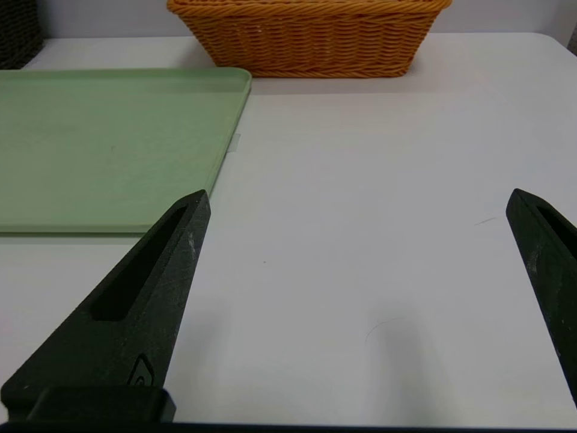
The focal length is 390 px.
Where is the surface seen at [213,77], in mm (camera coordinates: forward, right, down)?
(459, -86, -161)

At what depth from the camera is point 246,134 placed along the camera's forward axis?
36.8 cm

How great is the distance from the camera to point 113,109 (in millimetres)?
422

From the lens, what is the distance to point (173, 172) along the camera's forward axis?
0.33 m

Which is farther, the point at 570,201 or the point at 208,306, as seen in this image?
the point at 570,201

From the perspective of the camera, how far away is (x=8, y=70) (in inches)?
19.42

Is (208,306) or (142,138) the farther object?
(142,138)

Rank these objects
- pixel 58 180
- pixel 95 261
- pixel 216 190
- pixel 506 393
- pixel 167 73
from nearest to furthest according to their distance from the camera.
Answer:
pixel 506 393 → pixel 95 261 → pixel 216 190 → pixel 58 180 → pixel 167 73

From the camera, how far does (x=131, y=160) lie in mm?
346

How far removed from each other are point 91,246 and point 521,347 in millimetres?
268

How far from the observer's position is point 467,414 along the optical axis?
16.8 centimetres

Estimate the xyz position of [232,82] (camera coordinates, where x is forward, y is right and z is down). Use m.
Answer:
(0.452, -0.063, -0.153)

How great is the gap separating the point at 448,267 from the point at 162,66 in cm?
43.9

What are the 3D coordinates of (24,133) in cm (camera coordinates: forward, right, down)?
(39.3, -25.0, -7.9)

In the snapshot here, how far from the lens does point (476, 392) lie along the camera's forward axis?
175 mm

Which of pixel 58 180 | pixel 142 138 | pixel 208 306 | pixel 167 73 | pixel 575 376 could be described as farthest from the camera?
pixel 167 73

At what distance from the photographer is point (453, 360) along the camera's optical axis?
18.8 cm

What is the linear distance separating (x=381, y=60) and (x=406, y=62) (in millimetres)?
30

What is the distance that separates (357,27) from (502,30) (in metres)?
0.29

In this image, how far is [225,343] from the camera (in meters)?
0.21

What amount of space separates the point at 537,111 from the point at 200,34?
1.170 feet

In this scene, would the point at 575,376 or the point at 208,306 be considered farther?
the point at 208,306

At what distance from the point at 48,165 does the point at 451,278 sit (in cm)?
33.6
